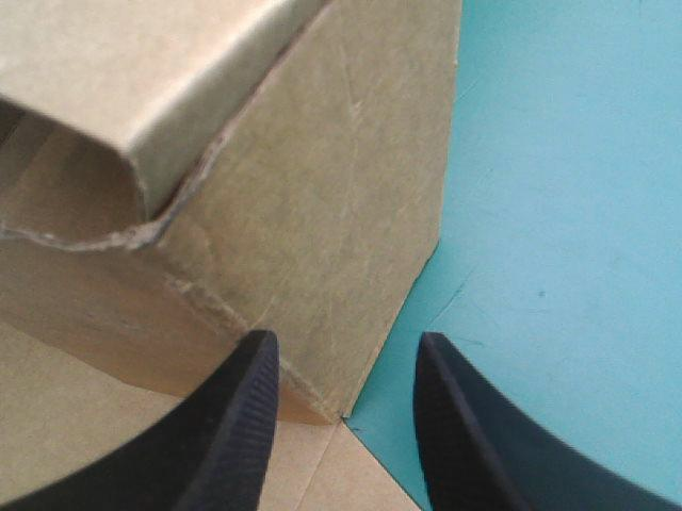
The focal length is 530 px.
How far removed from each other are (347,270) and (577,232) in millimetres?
142

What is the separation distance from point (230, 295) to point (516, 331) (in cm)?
17.3

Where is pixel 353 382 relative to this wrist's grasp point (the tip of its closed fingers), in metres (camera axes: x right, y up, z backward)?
(0.005, -0.033, -0.105)

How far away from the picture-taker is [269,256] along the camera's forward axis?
0.375ft

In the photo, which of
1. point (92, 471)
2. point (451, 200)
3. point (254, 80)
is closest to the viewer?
point (92, 471)

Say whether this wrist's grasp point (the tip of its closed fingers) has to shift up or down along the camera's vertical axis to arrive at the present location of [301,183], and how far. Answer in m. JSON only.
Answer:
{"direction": "up", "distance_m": 0.042}

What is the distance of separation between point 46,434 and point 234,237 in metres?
0.242

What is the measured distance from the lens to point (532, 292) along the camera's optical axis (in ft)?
0.809

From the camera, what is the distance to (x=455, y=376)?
97mm

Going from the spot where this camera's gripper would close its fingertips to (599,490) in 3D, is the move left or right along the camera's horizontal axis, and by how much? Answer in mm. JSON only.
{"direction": "right", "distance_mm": 30}

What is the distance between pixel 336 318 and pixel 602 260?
0.144 metres

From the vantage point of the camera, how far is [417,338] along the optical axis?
0.822 feet

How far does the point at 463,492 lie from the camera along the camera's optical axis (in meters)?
0.082

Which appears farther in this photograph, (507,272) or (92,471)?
(507,272)

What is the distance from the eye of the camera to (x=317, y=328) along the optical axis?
15.8 cm

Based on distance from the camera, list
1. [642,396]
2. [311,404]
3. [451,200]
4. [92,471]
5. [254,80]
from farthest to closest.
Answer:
[451,200], [642,396], [311,404], [254,80], [92,471]

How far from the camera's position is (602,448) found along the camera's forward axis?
0.733ft

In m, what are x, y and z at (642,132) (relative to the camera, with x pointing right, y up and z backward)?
(0.147, 0.048, -0.258)

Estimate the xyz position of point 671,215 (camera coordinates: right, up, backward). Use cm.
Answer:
(15.3, 0.7, -24.5)

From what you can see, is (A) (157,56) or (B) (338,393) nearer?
(A) (157,56)

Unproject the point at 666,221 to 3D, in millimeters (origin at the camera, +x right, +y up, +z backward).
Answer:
(150, 4, -244)

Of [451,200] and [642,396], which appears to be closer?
[642,396]

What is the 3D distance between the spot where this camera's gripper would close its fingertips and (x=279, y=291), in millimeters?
24

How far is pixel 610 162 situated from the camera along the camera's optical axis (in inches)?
10.13

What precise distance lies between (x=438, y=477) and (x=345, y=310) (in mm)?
82

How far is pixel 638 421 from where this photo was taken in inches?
8.80

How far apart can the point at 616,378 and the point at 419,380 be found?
0.158 meters
